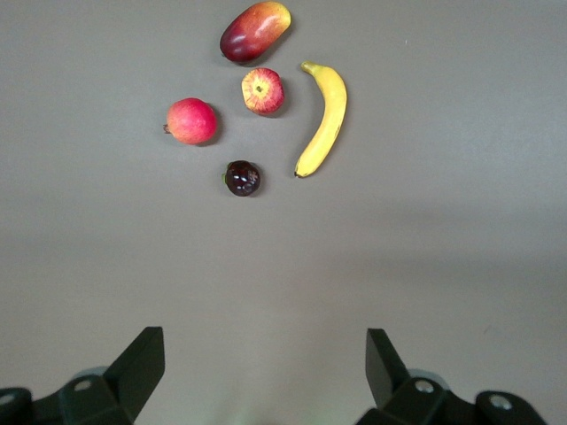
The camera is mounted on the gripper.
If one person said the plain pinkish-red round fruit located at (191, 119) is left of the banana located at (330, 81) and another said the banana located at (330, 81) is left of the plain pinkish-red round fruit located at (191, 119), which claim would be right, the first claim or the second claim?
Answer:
The first claim
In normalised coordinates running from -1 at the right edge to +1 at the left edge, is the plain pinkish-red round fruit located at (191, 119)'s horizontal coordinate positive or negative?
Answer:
Positive
